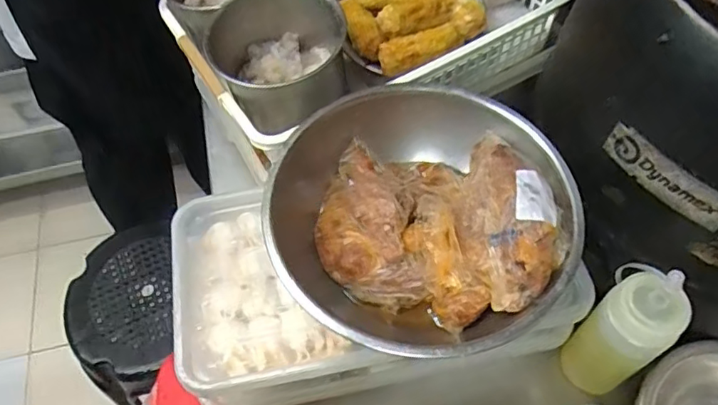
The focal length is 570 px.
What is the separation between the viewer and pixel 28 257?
1.647 metres

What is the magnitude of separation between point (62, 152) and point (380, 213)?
1330mm

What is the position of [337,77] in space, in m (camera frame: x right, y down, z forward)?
(-0.021, -0.121, 0.557)

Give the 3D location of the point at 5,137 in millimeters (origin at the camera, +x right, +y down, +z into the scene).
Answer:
(-931, -171, 1509)

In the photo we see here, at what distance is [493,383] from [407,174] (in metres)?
0.214

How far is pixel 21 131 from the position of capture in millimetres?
1496

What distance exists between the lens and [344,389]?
0.463 m

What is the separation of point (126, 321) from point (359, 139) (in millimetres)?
749

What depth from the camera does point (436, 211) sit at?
40.5 cm

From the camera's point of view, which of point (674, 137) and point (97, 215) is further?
point (97, 215)

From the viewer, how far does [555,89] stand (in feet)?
1.605

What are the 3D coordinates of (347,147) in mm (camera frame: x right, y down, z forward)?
(-10, -44, 465)

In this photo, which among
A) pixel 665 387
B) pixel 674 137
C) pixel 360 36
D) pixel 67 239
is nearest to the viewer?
pixel 674 137

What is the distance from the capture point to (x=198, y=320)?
1.441ft

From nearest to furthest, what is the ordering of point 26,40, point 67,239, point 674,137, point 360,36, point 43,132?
point 674,137, point 360,36, point 26,40, point 43,132, point 67,239

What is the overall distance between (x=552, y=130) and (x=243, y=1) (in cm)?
29.9

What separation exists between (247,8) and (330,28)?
0.259 feet

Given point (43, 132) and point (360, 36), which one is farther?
point (43, 132)

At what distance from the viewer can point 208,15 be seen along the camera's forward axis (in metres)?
0.535

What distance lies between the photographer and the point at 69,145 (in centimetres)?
148.7

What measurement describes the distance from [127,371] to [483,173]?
81.9 centimetres

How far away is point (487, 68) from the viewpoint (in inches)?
22.67

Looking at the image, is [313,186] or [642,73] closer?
[642,73]
